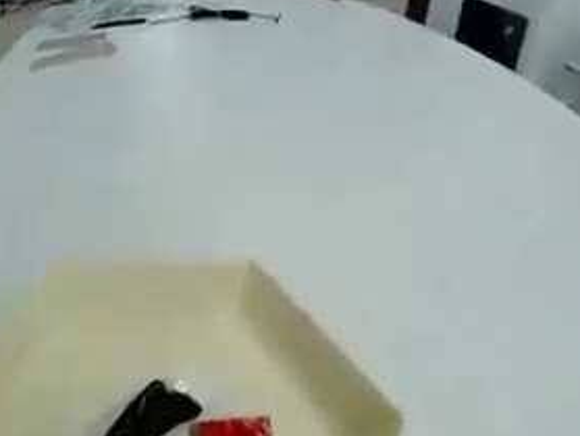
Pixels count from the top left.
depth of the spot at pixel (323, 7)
127.6 centimeters
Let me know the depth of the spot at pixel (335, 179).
38.4 centimeters
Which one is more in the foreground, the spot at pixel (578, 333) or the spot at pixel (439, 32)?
The spot at pixel (578, 333)
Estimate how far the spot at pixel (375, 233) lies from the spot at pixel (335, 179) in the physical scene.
7.6 centimeters
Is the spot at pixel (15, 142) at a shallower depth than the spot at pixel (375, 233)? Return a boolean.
False
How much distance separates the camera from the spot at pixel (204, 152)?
39.6 centimeters
